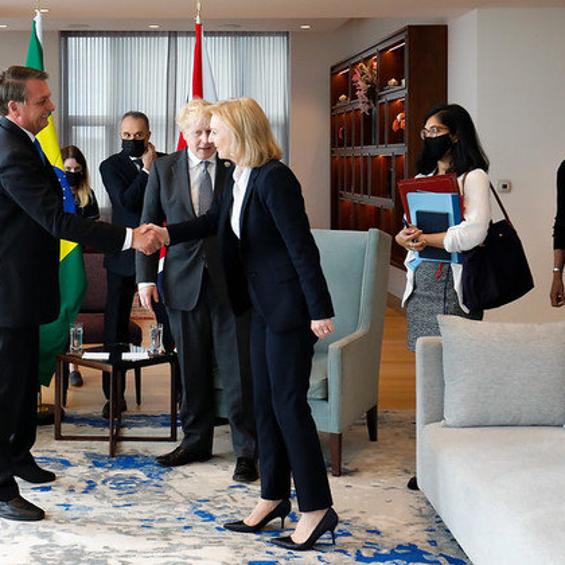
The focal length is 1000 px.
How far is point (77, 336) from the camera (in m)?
4.824
